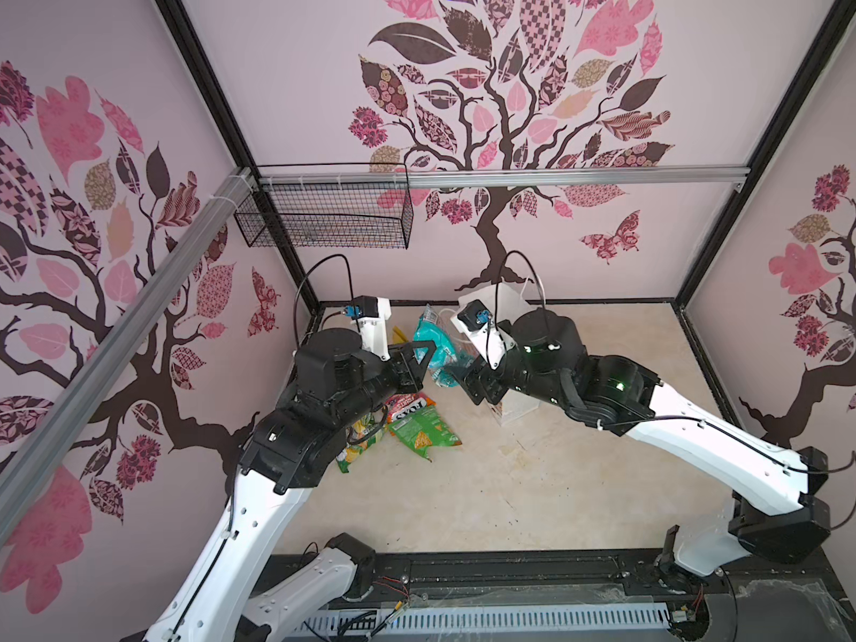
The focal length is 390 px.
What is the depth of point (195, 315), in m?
0.772
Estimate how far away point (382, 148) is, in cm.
90.6
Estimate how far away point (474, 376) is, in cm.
52.4
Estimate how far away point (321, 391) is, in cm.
42.1
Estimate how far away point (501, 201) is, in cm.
102.8
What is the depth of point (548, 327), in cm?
39.8
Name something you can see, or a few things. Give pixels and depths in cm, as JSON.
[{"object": "black wire basket", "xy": [359, 207], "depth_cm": 109.2}]
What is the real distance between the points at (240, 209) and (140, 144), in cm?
20.9
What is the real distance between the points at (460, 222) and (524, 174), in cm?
22.0
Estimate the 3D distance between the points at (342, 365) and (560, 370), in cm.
24.4
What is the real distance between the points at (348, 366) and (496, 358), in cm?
19.7
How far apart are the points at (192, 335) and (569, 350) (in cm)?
74.8
